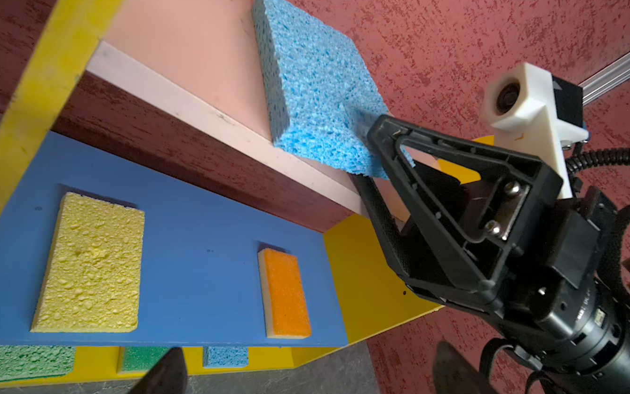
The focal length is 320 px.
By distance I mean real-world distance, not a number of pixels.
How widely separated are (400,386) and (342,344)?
0.403 m

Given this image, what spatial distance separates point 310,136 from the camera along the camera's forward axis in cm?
14.1

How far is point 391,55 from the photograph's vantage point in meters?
0.523

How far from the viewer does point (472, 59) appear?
22.57 inches

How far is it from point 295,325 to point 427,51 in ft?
1.517

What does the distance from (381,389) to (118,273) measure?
74.7cm

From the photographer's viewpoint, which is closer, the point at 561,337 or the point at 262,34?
the point at 561,337

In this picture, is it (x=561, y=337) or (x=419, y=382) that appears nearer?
(x=561, y=337)

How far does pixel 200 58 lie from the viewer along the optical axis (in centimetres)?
12.7

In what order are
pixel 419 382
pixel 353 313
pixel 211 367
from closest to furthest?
pixel 211 367
pixel 353 313
pixel 419 382

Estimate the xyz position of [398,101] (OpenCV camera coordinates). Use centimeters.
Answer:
(16.2, -17.5, 61.5)

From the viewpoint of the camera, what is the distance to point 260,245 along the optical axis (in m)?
0.501

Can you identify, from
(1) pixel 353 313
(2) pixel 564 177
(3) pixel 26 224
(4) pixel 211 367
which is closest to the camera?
(2) pixel 564 177

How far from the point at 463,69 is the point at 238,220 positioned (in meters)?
0.482

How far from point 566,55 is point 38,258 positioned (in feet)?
2.881

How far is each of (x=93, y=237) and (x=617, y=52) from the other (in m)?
0.972

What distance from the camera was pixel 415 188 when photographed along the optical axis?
5.67 inches

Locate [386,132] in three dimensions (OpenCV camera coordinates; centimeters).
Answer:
(3.3, -2.9, 14.8)

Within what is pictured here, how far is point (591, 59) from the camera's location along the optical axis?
2.156ft

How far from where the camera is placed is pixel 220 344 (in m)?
0.374

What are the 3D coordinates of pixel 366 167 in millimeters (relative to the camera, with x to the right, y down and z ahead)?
(28, -15, 171)

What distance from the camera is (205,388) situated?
0.482 m

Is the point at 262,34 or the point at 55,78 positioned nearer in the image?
the point at 55,78
